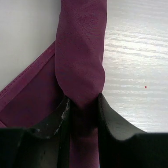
To be level with the rolled napkin located at <80, 49>, the gripper must still advance 1.7 cm.
